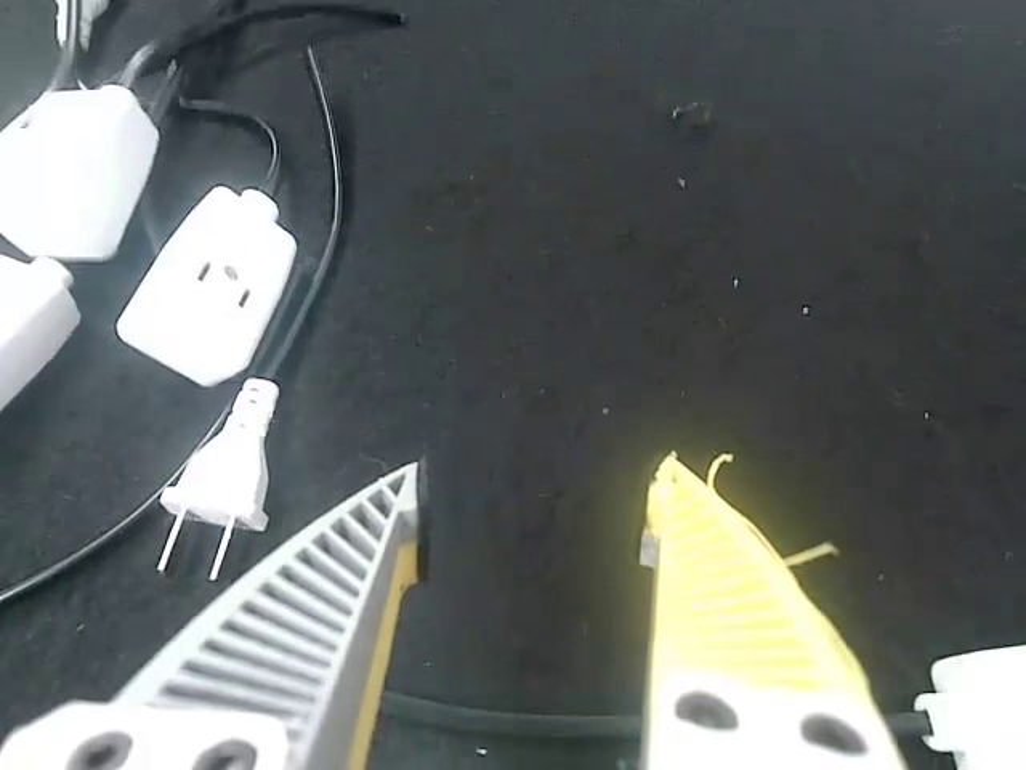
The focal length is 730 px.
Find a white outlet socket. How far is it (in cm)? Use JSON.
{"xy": [209, 286], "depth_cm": 19.0}
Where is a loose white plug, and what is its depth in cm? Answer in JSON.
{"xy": [222, 480], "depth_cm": 17.7}
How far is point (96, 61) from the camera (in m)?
0.273
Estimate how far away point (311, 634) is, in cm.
8.6
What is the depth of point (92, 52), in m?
0.275
